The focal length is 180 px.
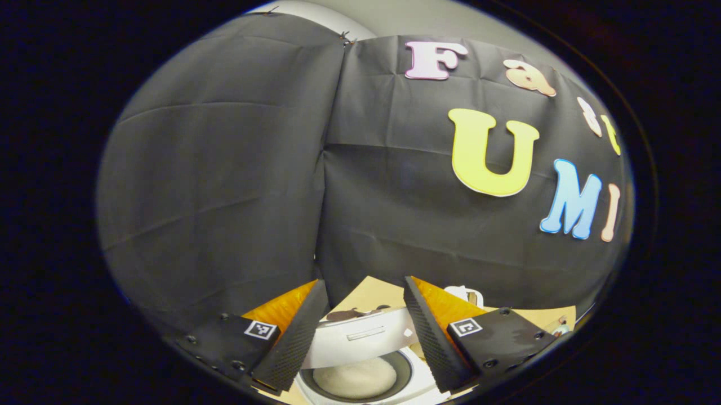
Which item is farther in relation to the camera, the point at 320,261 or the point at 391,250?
the point at 320,261

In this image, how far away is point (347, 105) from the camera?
69.2cm

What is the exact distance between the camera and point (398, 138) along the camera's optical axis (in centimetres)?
63.0

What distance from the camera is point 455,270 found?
61.4 cm

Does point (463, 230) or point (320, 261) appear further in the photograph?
point (320, 261)

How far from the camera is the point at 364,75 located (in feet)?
2.04

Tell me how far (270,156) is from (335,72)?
0.56m

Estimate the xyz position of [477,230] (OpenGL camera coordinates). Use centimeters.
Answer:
(42.6, -10.4, -55.4)

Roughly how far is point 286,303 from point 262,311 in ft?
0.07

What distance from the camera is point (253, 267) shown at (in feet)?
2.00

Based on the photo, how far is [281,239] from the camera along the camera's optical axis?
2.273 ft

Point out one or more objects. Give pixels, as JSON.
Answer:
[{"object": "lid", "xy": [360, 337]}, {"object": "pot", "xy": [355, 378]}]

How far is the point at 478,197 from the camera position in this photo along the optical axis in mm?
535

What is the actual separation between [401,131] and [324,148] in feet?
1.18

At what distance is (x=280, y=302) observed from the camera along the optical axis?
9.9 centimetres

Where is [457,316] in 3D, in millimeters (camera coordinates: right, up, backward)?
(57, -75, -76)

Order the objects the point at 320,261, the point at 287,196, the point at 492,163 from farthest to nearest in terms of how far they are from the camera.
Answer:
the point at 320,261, the point at 287,196, the point at 492,163

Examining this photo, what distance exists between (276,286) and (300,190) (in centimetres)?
52.7
